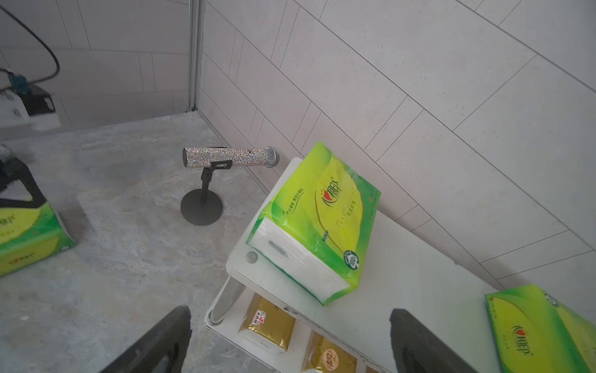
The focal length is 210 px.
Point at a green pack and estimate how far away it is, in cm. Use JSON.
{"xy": [311, 231], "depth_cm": 17.4}
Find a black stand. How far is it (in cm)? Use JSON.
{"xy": [201, 205], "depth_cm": 60.2}
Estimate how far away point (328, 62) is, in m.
0.457
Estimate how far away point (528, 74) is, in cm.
28.4
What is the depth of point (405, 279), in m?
0.280
